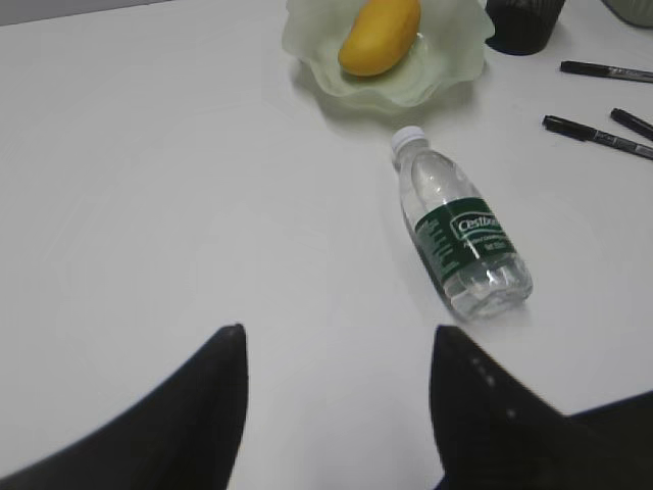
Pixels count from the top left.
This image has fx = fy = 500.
Input: Suppose the bottle at 472,259 gets bumped rightward in the photo. Does that move it toward the centre?
A. yes B. no
Output: B. no
Input: Plotting raw top-origin pixel (x, y) centers on a standard y-up chart, which point sits nearer the chart's bottom, the bottle at 472,259 or the mango?
A. the bottle B. the mango
Output: B. the mango
